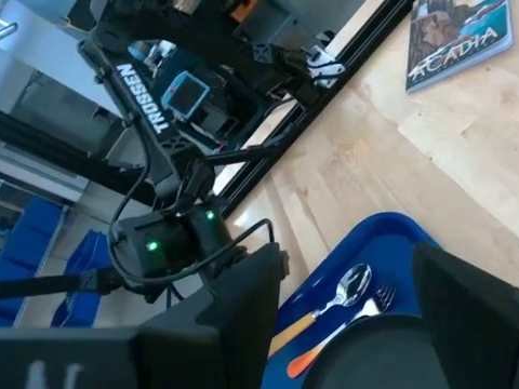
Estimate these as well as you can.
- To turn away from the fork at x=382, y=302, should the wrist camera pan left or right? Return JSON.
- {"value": "left"}
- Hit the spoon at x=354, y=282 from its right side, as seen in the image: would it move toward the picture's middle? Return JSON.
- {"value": "yes"}
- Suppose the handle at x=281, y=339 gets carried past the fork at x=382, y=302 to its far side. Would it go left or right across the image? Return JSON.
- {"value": "right"}
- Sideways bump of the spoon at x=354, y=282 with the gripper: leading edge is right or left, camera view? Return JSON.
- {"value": "right"}
